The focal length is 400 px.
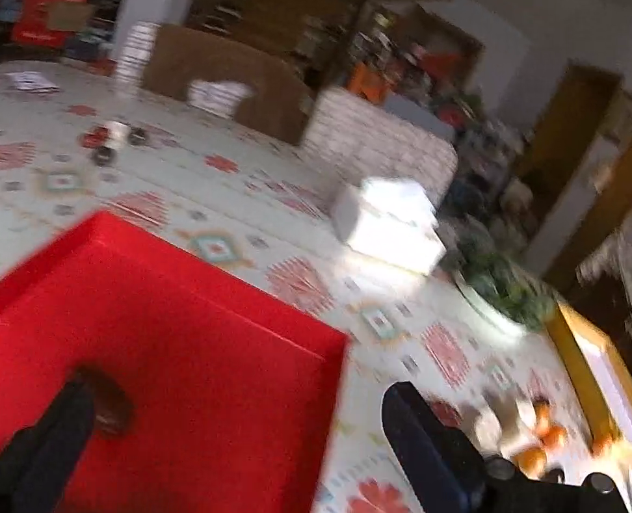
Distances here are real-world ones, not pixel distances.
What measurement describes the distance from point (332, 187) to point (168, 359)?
0.485m

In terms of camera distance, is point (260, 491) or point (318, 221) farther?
point (318, 221)

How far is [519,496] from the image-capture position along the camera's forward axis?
6.6 cm

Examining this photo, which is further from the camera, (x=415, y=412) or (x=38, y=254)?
(x=38, y=254)

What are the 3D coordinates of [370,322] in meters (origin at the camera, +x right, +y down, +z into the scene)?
(0.057, 0.068, 0.410)

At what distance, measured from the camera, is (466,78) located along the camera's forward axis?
170.61 inches

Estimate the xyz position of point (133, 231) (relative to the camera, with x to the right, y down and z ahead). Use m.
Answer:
(-0.146, -0.021, 0.300)

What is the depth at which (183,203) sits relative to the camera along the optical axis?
0.430 meters

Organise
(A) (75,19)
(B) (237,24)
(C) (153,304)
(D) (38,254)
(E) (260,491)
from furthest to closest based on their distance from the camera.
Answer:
(B) (237,24) > (A) (75,19) > (C) (153,304) > (D) (38,254) > (E) (260,491)

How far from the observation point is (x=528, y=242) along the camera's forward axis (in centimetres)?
321.4

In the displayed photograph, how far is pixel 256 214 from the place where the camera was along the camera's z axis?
1.586 feet

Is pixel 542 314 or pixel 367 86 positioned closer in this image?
pixel 542 314

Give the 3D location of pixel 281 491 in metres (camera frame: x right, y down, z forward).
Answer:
(-0.016, 0.144, 0.216)

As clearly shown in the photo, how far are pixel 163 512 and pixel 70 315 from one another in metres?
0.152

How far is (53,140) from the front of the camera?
417 mm

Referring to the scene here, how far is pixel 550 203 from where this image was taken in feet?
10.302

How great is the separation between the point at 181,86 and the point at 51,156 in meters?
0.569

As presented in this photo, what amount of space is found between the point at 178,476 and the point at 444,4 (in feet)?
17.056

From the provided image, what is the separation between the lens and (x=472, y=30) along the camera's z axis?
13.302ft

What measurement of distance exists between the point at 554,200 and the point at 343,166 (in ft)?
9.606

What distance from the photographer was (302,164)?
715 mm

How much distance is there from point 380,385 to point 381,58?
2.914 m

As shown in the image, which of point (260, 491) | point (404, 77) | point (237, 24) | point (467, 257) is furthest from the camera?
point (237, 24)
